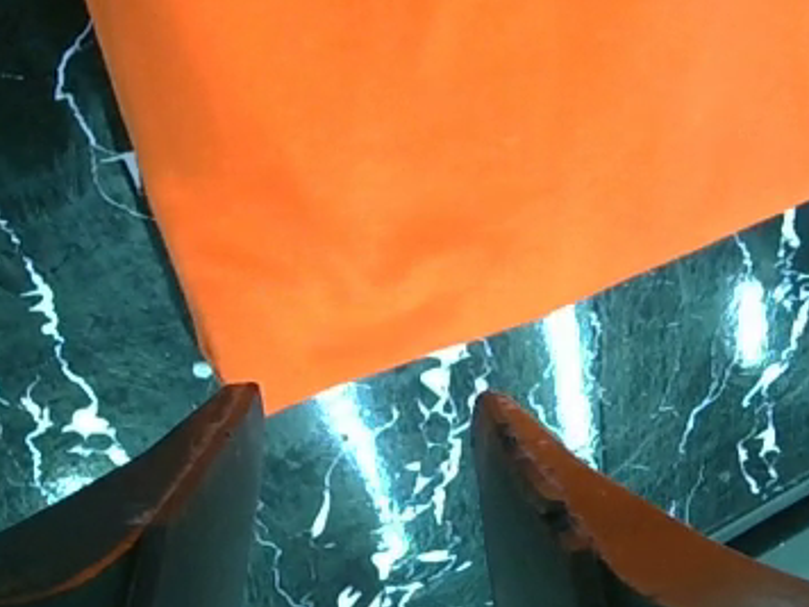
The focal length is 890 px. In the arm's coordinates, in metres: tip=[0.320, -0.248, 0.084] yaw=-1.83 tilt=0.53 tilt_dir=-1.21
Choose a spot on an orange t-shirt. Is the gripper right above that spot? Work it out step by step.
Orange t-shirt: at (478, 26)
Where the gripper would land: (264, 264)
Gap right in the picture ≈ 0.045 m
Gap up in the picture ≈ 0.047 m
Picture right, in the arm's axes = (cos(yaw), sin(yaw)) = (cos(-1.83), sin(-1.83)) = (-0.256, -0.967)
Picture up, in the arm's axes = (-sin(yaw), cos(yaw)) = (0.967, -0.256)
Move = gap right × picture right + gap up × picture up = 0.045 × (-0.256, -0.967) + 0.047 × (0.967, -0.256) = (0.034, -0.056) m
New position = tip + move = (0.320, -0.248) + (0.034, -0.056) = (0.354, -0.304) m
Length of the move = √(0.034² + (-0.056)²) = 0.066 m
Lined up (within 0.02 m)? 0.066 ≥ 0.02, so no
